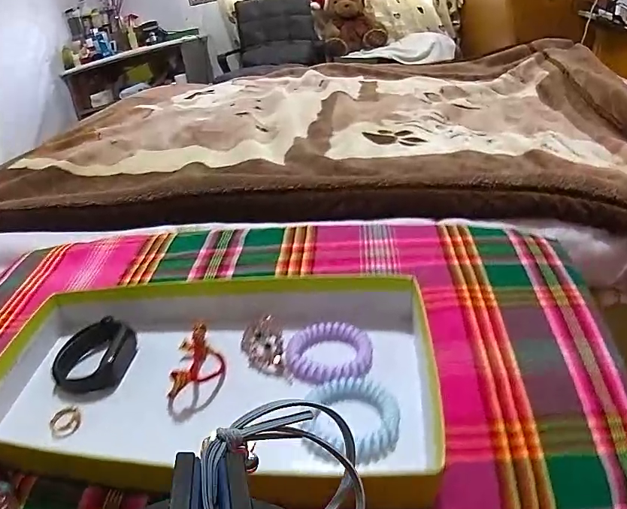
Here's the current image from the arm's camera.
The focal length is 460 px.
more distant of the shallow yellow-rimmed tray at (x=429, y=365) / the spot at (x=425, y=161) - the spot at (x=425, y=161)
the spot at (x=289, y=267) observed depth - 0.384m
the spot at (x=111, y=257) camera distance - 0.435m
farther from camera (the spot at (x=424, y=366) vs the spot at (x=480, y=43)) - the spot at (x=480, y=43)
depth at the spot at (x=128, y=303) - 0.327m
